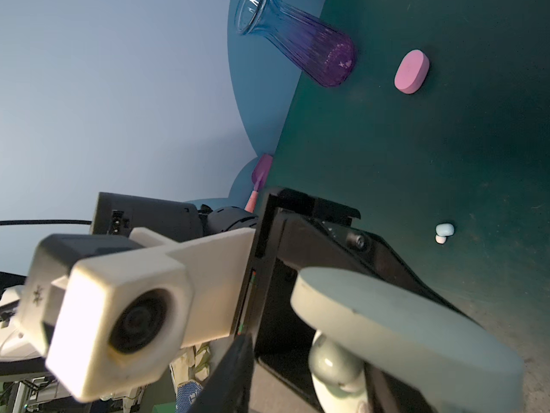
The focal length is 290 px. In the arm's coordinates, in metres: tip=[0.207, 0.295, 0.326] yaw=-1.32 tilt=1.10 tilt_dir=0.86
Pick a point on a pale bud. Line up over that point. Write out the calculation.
Pale bud: pixel (334, 361)
Spot straight below the gripper: (315, 350)
Error right in the image: about 0.007 m
Error up in the image: about -0.002 m
Image right, in the arm's axes = (cos(yaw), sin(yaw)) = (cos(-1.32), sin(-1.32)) = (0.248, -0.969)
Image up, in the arm's axes = (-sin(yaw), cos(yaw)) = (0.969, 0.248)
Move = error right * image right + error up * image up = 0.007 * (0.248, -0.969) + (-0.002) * (0.969, 0.248) = (0.000, -0.007) m
New position = tip + move = (0.207, 0.295) + (0.000, -0.007) = (0.207, 0.288) m
Length of the move = sqrt(0.000^2 + (-0.007)^2) = 0.007 m
Lined up to begin with (within 0.02 m)? 0.007 < 0.02, so yes
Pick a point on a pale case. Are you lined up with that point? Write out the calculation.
Pale case: pixel (405, 333)
Spot straight below the gripper: (315, 350)
Error right in the image: about 0.042 m
Error up in the image: about 0.009 m
Image right, in the arm's axes = (cos(yaw), sin(yaw)) = (cos(-1.32), sin(-1.32)) = (0.248, -0.969)
Image up, in the arm's axes = (-sin(yaw), cos(yaw)) = (0.969, 0.248)
Move = error right * image right + error up * image up = 0.042 * (0.248, -0.969) + 0.009 * (0.969, 0.248) = (0.019, -0.038) m
New position = tip + move = (0.207, 0.295) + (0.019, -0.038) = (0.226, 0.257) m
Length of the move = sqrt(0.019^2 + (-0.038)^2) = 0.042 m
Lined up (within 0.02 m)? 0.042 >= 0.02, so no
